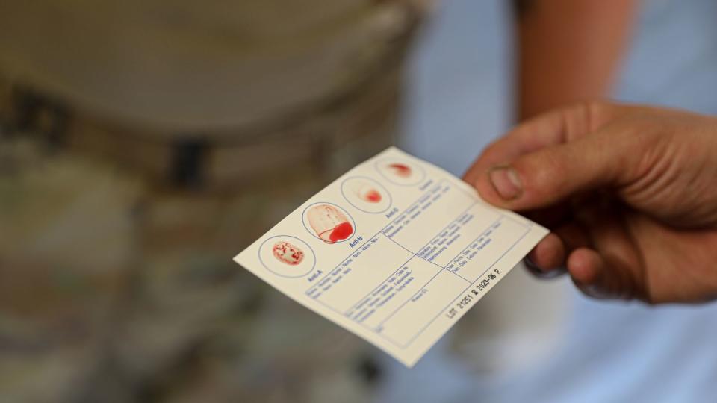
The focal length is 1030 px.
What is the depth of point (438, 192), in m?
0.406
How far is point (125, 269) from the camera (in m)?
0.561
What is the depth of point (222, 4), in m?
0.536
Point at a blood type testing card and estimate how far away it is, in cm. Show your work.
Location: (391, 252)
Opposite edges: (237, 261), (546, 232)
Size in pixels = √((546 − 237)² + (261 − 232)²) = 310 px
True size ≈ 11.3 cm
Depth = focal length × true size ÷ size in pixels = 1030 × 11.3 ÷ 310 = 37.5 cm
